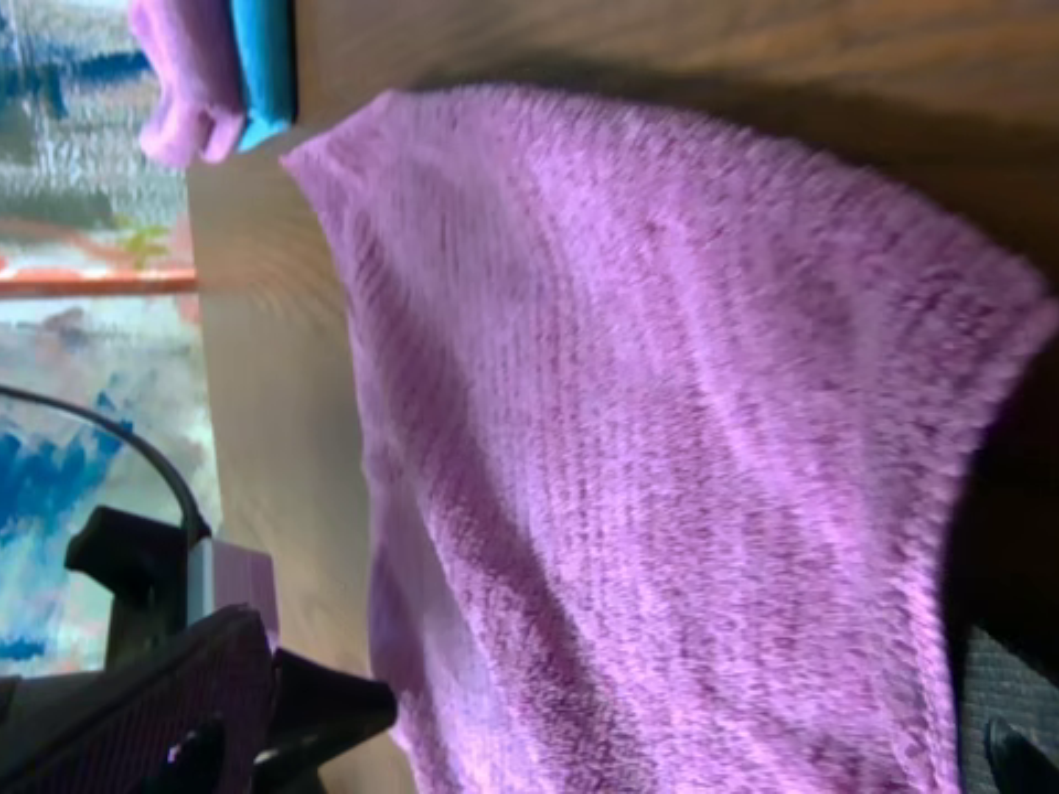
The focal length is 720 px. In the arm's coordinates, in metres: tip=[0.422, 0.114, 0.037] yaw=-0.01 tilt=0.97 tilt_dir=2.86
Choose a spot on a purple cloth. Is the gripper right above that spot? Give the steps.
Purple cloth: pixel (696, 342)
Where the gripper would land: (803, 574)
Gap right in the picture ~ -0.026 m
Gap up in the picture ~ 0.036 m
Picture right, in the arm's axes = (cos(yaw), sin(yaw)) = (cos(-0.01), sin(-0.01)) = (1.000, -0.010)
Picture up, in the arm's axes = (-sin(yaw), cos(yaw)) = (0.010, 1.000)
Move = gap right * picture right + gap up * picture up = -0.026 * (1.000, -0.010) + 0.036 * (0.010, 1.000) = (-0.026, 0.036) m
Target = tip + move = (0.422, 0.114) + (-0.026, 0.036) = (0.396, 0.150) m
Length of the move = sqrt((-0.026)**2 + 0.036**2) = 0.044 m
Lined up (within 0.02 m)? 0.044 >= 0.02, so no
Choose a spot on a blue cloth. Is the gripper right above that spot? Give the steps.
Blue cloth: pixel (270, 106)
Where the gripper would land: (803, 574)
Gap right in the picture ~ -0.352 m
Gap up in the picture ~ 0.124 m
Picture right, in the arm's axes = (cos(yaw), sin(yaw)) = (cos(-0.01), sin(-0.01)) = (1.000, -0.010)
Picture up, in the arm's axes = (-sin(yaw), cos(yaw)) = (0.010, 1.000)
Move = gap right * picture right + gap up * picture up = -0.352 * (1.000, -0.010) + 0.124 * (0.010, 1.000) = (-0.351, 0.128) m
Target = tip + move = (0.422, 0.114) + (-0.351, 0.128) = (0.071, 0.242) m
Length of the move = sqrt((-0.351)**2 + 0.128**2) = 0.374 m
Lined up (within 0.02 m)? 0.374 >= 0.02, so no
